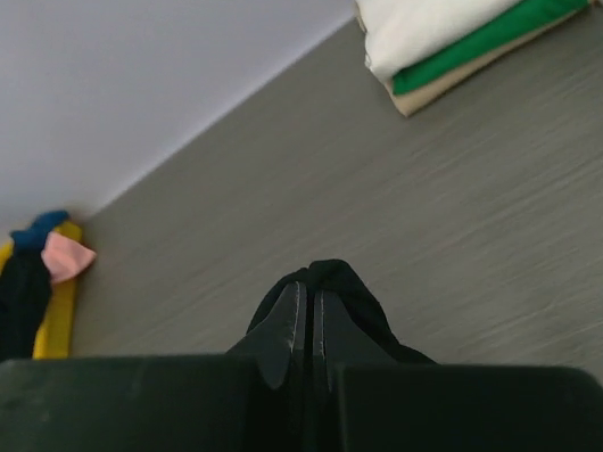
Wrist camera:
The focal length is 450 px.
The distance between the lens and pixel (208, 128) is 814 mm.
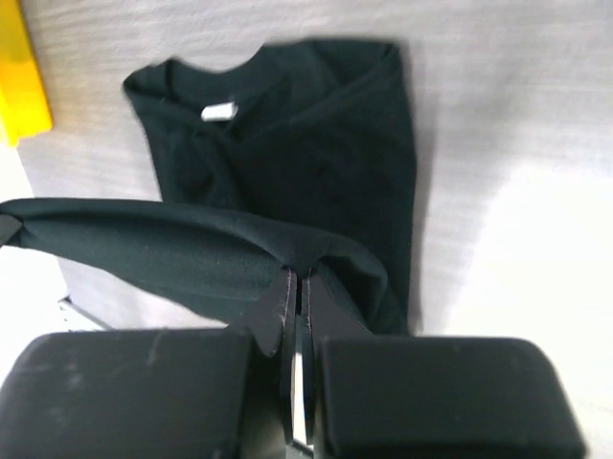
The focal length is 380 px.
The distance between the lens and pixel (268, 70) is 270 mm.
